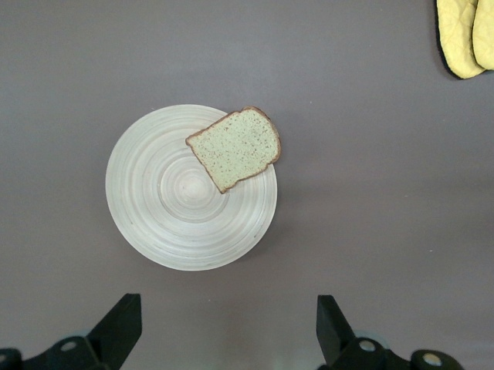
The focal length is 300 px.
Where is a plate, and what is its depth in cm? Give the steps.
Location: (168, 210)
Edges: (131, 126), (245, 253)
Apparent span = sqrt((245 - 131)^2 + (253 - 126)^2) = 171 px
Real span ≈ 29.9 cm
Distance = focal length * real span / apparent span = 300 * 29.9 / 171 = 52.5 cm
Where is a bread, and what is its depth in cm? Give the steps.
Location: (239, 146)
Edges: (204, 166), (274, 126)
Apparent span = sqrt((274 - 204)^2 + (166 - 126)^2) = 81 px
Real span ≈ 14.1 cm
Distance = focal length * real span / apparent span = 300 * 14.1 / 81 = 52.2 cm
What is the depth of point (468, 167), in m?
0.560
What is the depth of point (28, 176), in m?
0.548
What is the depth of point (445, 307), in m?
0.622
